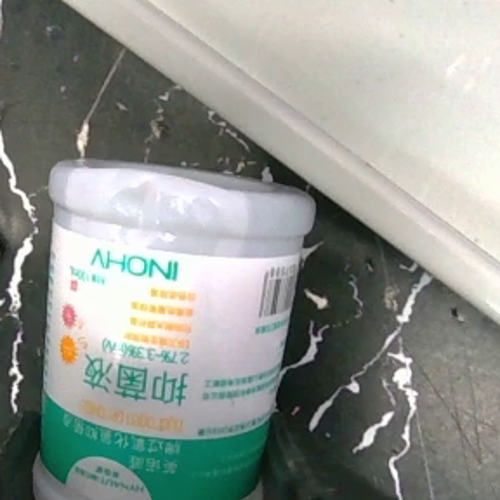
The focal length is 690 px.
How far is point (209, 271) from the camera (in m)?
0.10
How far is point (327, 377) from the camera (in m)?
0.15
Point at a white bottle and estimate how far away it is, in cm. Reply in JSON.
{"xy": [176, 263], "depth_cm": 10.3}
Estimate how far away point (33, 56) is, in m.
0.14
